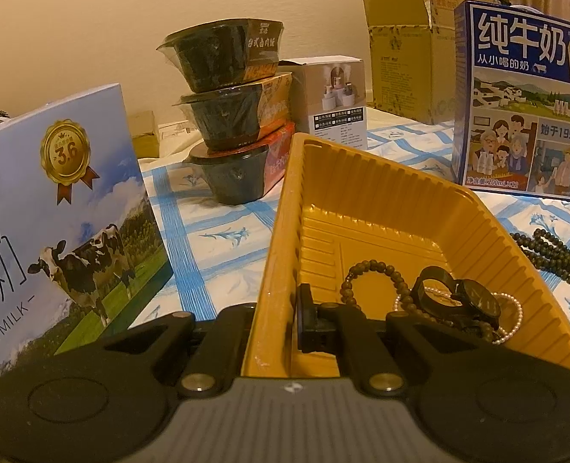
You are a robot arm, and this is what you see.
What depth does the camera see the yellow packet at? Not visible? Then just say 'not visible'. not visible
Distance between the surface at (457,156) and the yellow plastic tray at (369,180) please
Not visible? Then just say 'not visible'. ~8.9 inches.
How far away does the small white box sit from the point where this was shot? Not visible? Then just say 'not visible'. ~20.2 inches.
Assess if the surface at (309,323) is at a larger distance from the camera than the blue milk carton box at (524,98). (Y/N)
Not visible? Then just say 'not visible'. N.
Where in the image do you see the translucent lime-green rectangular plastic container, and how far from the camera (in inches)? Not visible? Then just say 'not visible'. not visible
